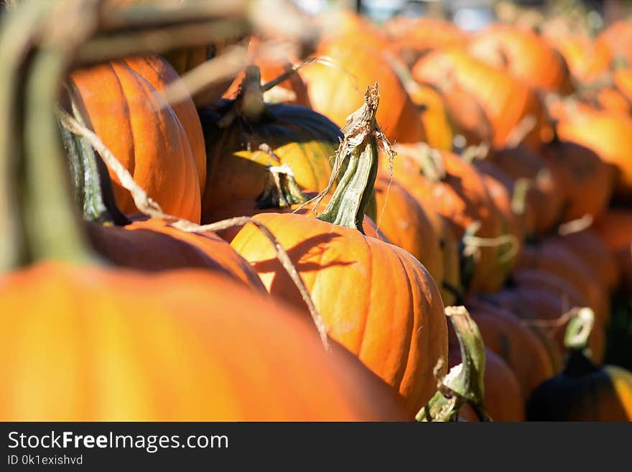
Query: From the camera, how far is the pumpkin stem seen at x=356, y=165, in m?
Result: 1.34 m from the camera.
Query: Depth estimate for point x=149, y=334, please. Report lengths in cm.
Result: Its depth is about 80 cm.
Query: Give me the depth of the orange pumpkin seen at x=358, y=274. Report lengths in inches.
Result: It's roughly 50 in from the lens.
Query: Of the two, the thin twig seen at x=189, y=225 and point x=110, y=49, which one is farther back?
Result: That would be the thin twig seen at x=189, y=225.
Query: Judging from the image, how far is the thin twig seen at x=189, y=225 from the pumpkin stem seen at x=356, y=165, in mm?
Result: Somewhere around 354 mm.
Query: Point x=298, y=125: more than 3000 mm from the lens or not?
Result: no
